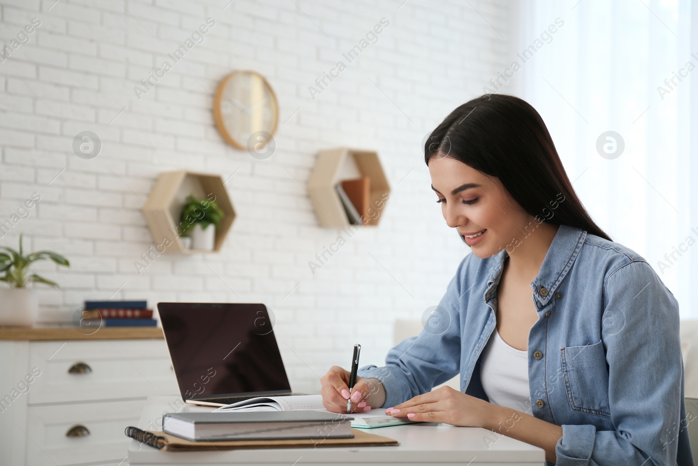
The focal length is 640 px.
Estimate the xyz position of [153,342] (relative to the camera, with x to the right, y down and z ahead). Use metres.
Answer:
(-0.89, 0.50, 2.89)

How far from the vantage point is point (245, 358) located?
1.59 m

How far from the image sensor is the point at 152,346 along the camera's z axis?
9.47 ft

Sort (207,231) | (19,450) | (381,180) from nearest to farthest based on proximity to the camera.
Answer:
1. (19,450)
2. (207,231)
3. (381,180)

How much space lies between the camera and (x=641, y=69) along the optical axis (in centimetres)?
356

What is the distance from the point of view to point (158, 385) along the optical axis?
112 inches

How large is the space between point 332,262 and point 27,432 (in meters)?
1.94

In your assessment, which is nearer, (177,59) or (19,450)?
(19,450)

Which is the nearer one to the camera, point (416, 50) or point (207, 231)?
point (207, 231)

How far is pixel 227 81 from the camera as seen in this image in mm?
3584

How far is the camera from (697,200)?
10.5 feet

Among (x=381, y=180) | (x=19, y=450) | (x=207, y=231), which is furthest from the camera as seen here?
(x=381, y=180)

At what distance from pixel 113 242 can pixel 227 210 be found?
0.61 m

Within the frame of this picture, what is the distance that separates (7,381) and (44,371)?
14 centimetres

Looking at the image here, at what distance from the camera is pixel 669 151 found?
3.31 m

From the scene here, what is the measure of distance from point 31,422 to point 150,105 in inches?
65.7

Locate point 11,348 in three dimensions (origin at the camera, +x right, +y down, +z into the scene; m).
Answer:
(-1.37, 0.47, 2.58)

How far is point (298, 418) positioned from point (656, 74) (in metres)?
3.21

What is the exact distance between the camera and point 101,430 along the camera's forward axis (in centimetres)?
273

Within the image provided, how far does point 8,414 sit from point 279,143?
2.02 metres

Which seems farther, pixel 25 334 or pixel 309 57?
pixel 309 57

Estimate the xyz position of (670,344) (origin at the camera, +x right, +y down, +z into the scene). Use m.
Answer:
(0.64, 0.22, 1.26)

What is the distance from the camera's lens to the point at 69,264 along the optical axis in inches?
114
